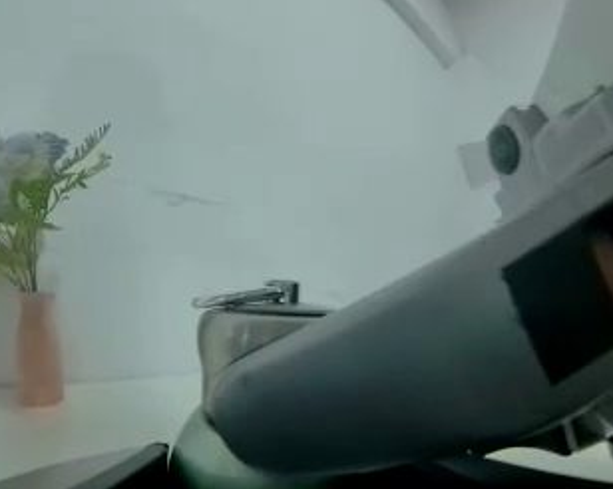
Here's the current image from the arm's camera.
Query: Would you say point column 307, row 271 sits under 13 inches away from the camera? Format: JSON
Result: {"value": false}
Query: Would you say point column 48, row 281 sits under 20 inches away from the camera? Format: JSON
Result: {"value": true}
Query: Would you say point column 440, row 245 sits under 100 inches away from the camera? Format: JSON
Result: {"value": true}
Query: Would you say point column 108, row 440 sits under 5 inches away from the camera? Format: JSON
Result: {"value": false}
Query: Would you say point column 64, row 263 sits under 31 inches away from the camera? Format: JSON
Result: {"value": true}
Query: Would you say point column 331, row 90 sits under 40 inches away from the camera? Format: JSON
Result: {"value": true}
